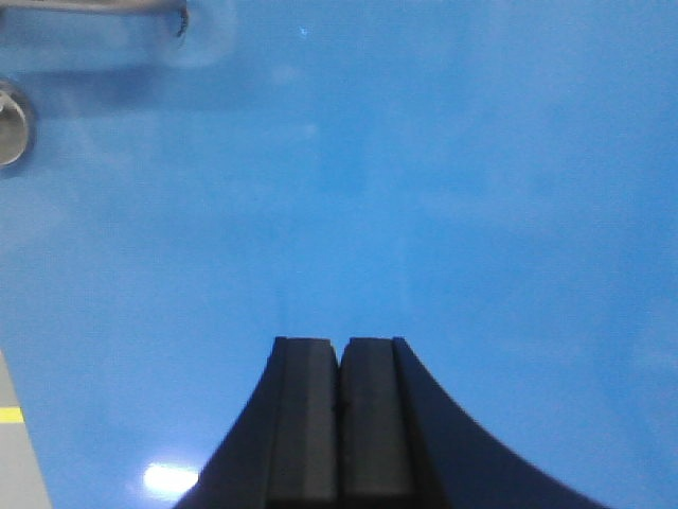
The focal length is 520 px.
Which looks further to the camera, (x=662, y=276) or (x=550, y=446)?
(x=550, y=446)

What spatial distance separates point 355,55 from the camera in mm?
320

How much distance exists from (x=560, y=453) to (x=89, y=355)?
389 mm

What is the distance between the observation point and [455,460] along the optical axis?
2.89 inches

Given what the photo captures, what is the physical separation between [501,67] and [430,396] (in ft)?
0.91

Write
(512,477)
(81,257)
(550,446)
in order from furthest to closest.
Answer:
(550,446)
(81,257)
(512,477)

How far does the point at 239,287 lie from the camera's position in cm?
38.3

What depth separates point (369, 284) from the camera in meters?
0.38

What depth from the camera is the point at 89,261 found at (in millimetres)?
379

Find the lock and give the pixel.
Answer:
[10,122]

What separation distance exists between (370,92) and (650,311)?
257 millimetres

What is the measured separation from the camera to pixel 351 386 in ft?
0.32

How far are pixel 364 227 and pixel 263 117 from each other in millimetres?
100

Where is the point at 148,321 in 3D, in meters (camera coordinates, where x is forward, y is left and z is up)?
(0.399, 0.143, -0.064)

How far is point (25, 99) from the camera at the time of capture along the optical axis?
332 millimetres

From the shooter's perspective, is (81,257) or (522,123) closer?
(522,123)

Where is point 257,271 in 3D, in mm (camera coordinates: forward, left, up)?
(377, 58, -25)

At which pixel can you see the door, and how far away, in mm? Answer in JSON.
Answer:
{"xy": [424, 190], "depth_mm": 350}

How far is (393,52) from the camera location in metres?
0.32
